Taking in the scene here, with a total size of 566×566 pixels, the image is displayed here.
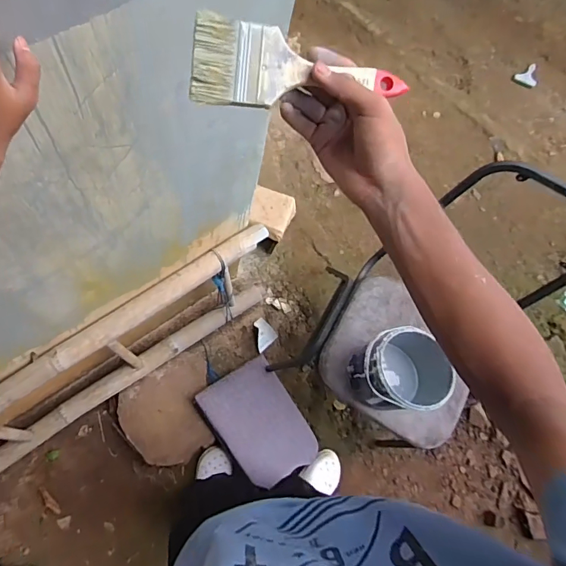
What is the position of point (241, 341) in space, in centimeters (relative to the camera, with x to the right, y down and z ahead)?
(-17.4, 21.4, 166.1)

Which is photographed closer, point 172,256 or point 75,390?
point 172,256

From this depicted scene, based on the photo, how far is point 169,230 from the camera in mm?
965

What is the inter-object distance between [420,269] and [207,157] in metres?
0.54

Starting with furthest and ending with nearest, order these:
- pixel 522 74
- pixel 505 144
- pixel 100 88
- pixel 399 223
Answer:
pixel 522 74
pixel 505 144
pixel 100 88
pixel 399 223

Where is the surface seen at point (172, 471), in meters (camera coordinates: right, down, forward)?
(-0.385, 0.622, 1.457)

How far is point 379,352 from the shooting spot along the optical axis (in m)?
1.10

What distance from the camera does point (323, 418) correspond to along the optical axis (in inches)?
64.43

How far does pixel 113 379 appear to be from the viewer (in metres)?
1.39

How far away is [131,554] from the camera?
1.37m

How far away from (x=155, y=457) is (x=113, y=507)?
0.708ft

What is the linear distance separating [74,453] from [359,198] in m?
1.42

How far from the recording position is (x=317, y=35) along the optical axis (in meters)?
2.19

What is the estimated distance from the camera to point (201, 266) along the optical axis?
1216 millimetres

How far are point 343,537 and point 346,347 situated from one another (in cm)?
76.1

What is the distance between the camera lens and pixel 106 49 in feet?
1.49

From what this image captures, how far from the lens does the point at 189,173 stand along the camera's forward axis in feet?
2.72

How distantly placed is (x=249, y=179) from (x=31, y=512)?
1256mm

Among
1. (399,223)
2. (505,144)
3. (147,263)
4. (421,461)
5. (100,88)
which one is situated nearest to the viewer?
(399,223)

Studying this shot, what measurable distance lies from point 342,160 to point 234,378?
48.47 inches

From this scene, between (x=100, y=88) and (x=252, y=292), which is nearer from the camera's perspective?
(x=100, y=88)

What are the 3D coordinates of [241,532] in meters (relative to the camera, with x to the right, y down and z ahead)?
(-0.049, 0.250, 0.463)

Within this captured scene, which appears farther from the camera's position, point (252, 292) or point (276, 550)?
point (252, 292)
